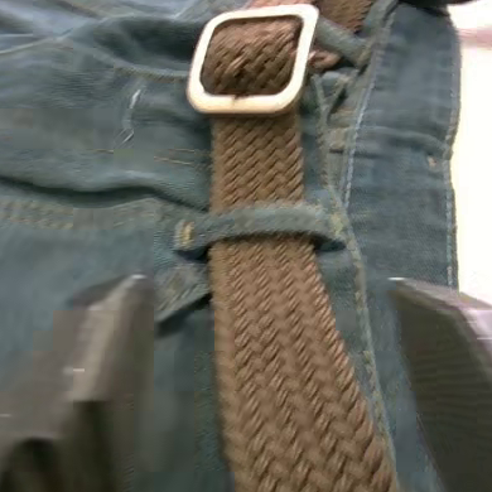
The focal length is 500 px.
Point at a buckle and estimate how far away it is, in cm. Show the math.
Location: (205, 101)
Edge pixels: (193, 59), (307, 59)
Size in the image = 307 - 193 = 114 px
Actual size: about 3.7 cm
Depth = focal length * actual size / size in the image = 500 * 3.7 / 114 = 16.2 cm
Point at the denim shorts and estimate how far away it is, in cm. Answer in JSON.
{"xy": [20, 154], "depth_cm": 16.3}
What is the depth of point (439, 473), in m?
0.080
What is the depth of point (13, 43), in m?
0.208
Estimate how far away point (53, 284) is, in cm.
14.3
